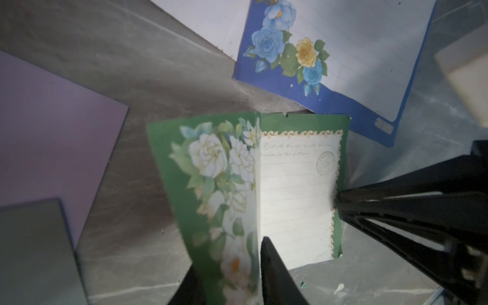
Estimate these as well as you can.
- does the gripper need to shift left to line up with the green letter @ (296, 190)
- No.
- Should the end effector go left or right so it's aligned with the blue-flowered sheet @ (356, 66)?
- Right.
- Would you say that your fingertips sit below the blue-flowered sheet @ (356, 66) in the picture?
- Yes.
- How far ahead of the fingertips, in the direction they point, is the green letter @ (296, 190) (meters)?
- 0.049 m.
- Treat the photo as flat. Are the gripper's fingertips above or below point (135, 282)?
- Above.
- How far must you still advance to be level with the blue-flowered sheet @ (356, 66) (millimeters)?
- 94 mm.
